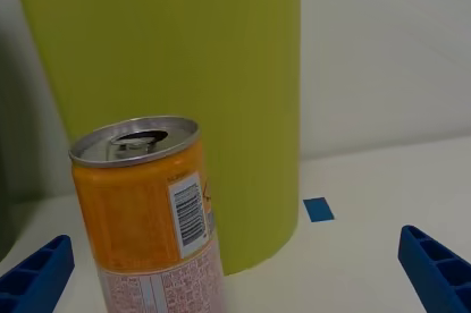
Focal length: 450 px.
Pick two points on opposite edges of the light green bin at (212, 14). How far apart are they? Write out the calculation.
Actual size: about 16.1 cm
Opposite edges: (52, 86), (299, 86)
Size in the image = 299 - 52 = 247 px
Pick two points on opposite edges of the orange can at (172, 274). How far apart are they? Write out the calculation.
Actual size: about 4.8 cm
Opposite edges: (103, 287), (220, 266)
Size in the image = sqrt((220 - 103)^2 + (287 - 266)^2) = 119 px
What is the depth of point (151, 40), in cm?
23.6
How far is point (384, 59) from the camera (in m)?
0.452
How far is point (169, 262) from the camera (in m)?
0.166
